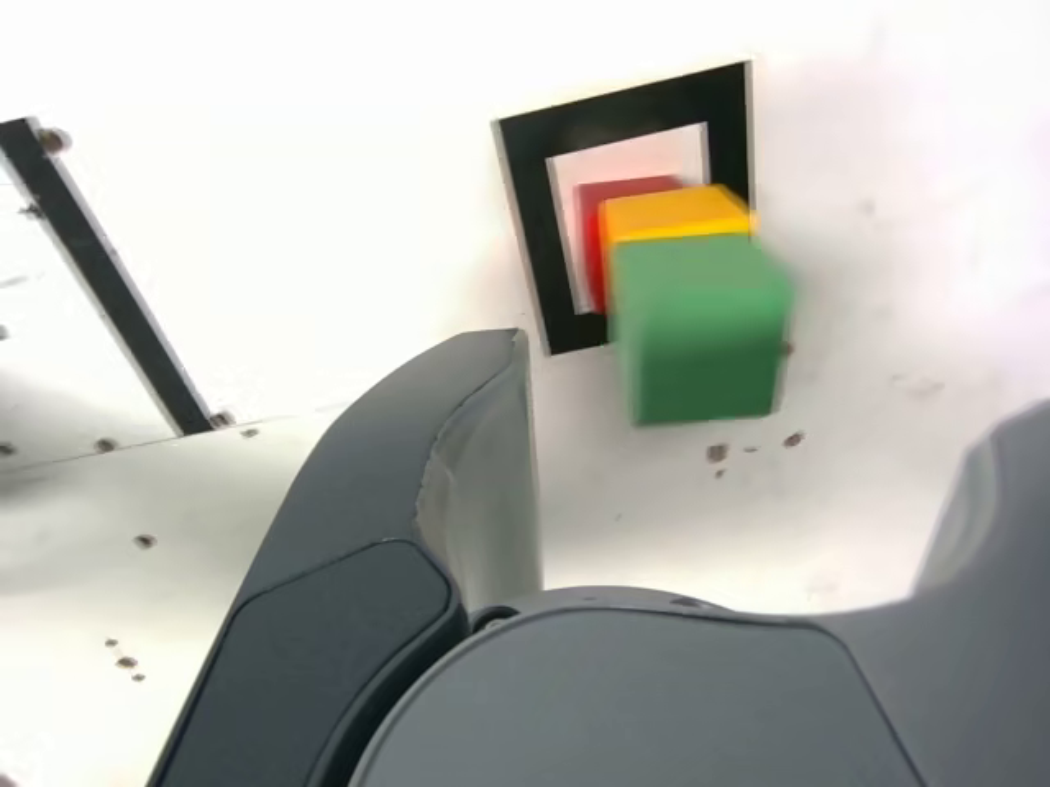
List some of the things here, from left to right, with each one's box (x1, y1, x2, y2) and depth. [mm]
- red cube: [574, 175, 682, 315], 262 mm
- yellow cube: [600, 185, 756, 252], 209 mm

